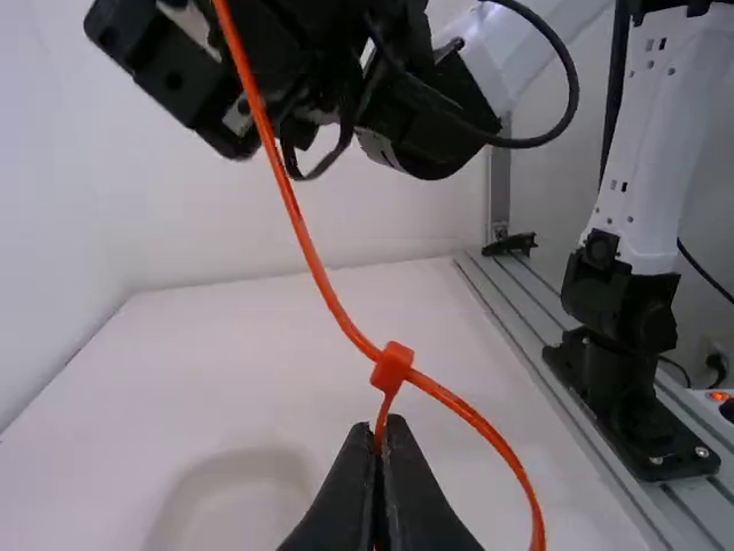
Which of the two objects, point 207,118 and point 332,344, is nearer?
point 207,118

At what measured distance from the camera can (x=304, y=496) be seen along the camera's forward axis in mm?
415

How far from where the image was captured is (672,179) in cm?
34.5

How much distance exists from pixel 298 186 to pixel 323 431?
545 mm

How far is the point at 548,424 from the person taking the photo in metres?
0.483

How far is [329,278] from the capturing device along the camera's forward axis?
924 mm

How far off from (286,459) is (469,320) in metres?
0.375

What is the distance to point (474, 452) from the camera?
0.456 meters

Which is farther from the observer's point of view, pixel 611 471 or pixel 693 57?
pixel 611 471

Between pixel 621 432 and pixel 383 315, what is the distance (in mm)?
412

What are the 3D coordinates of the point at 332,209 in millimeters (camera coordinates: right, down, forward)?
(-93, -145, 925)

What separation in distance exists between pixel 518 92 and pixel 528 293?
474 mm

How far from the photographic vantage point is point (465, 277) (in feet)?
2.766

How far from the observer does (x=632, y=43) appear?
1.146ft

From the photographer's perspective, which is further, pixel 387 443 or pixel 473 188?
pixel 473 188

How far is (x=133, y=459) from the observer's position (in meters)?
0.487

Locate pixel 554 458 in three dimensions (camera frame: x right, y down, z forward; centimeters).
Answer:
(17.5, 17.6, 43.9)
